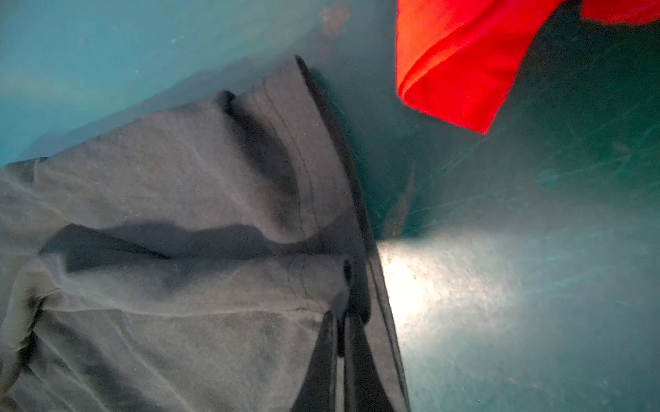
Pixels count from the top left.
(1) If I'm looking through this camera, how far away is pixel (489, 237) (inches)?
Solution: Somewhere near 4 in.
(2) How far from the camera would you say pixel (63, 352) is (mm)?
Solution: It's roughly 212 mm from the lens.
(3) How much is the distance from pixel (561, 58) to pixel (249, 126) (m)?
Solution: Around 0.13 m, point to point.
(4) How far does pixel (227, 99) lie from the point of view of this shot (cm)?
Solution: The camera is 12 cm from pixel (227, 99).
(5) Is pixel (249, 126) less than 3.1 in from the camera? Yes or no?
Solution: no
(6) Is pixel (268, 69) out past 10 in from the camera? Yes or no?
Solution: no
